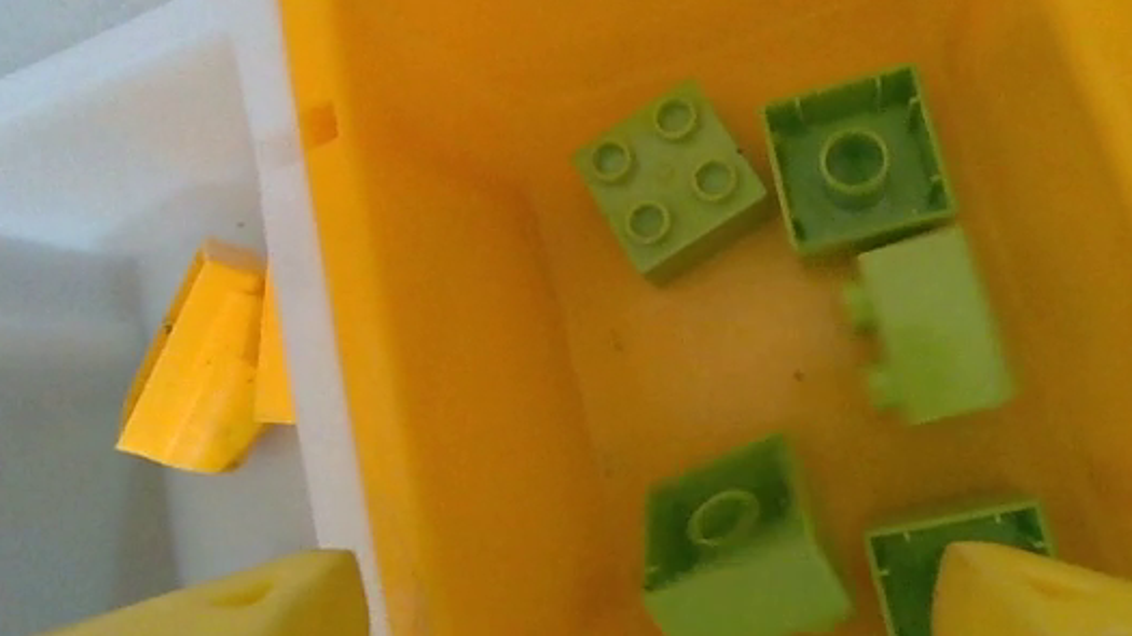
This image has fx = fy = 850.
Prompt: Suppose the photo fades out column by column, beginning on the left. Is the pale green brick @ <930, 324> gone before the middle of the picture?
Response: no

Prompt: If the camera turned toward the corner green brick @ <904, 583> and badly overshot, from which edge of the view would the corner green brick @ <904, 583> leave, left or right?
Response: left

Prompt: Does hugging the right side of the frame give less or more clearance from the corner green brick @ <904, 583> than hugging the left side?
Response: less

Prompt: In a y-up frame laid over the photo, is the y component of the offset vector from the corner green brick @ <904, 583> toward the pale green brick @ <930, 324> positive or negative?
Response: positive

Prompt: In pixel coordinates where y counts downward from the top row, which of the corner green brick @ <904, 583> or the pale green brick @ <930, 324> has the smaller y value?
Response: the pale green brick

